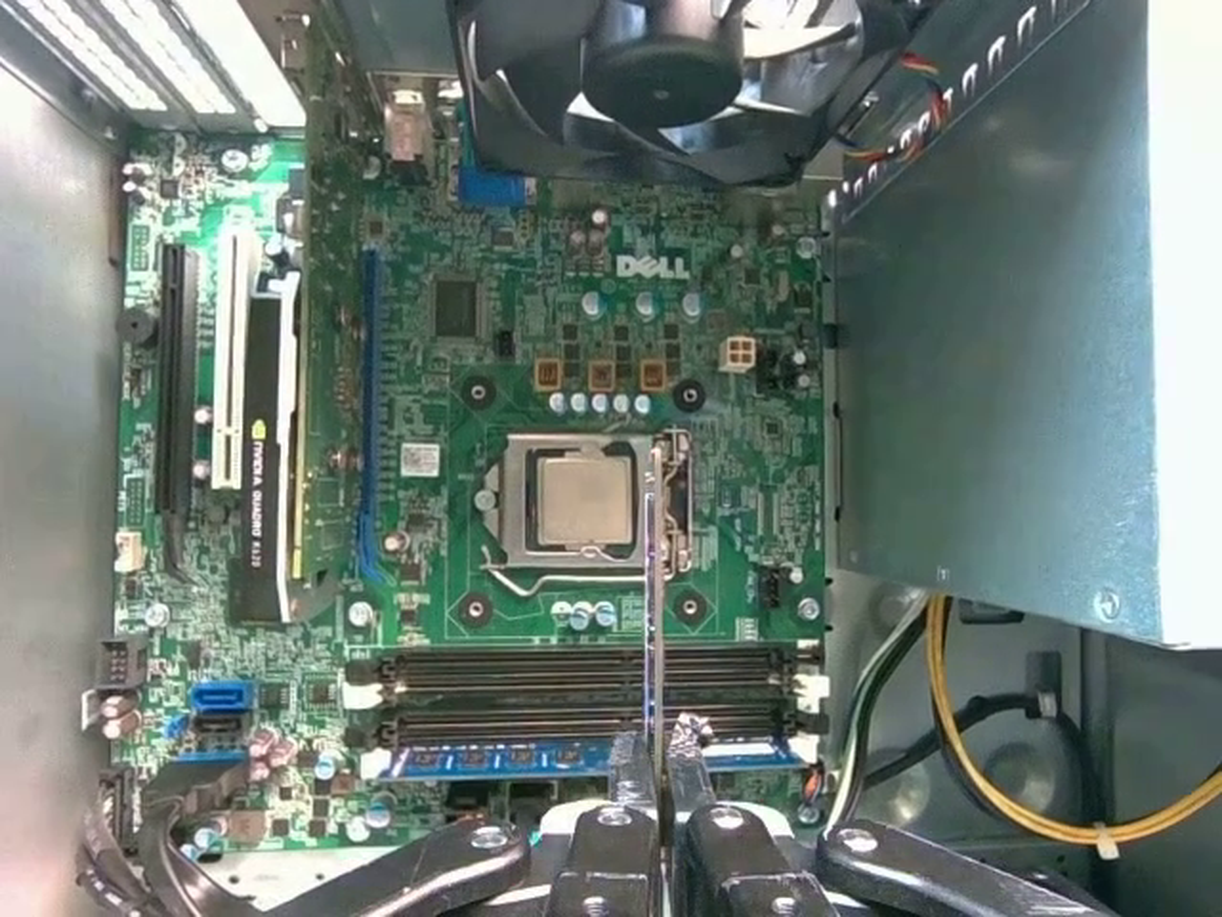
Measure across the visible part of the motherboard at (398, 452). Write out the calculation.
Real span ~ 24.3 cm
Edges: (121, 452), (821, 452)
Span in the image = 821 - 121 = 700 px
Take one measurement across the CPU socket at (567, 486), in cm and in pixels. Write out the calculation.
Real span ~ 4.6 cm
Edges: (565, 567), (569, 436)
Span in the image = sqrt((569 - 565)**2 + (567 - 436)**2) = 131 px
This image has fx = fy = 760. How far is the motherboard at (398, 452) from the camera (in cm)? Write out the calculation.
Distance = focal length * real span / span in the image = 760 * 24.3 / 700 = 26.4 cm
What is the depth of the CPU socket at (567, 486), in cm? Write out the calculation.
Distance = focal length * real span / span in the image = 760 * 4.6 / 131 = 26.7 cm
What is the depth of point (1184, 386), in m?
0.137
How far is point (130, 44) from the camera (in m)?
0.210
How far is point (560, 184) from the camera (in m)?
0.262
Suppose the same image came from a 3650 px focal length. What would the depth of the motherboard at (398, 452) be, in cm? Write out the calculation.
Distance = focal length * real span / span in the image = 3650 * 24.3 / 700 = 126.7 cm
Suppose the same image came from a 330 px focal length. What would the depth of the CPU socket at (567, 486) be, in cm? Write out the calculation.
Distance = focal length * real span / span in the image = 330 * 4.6 / 131 = 11.6 cm
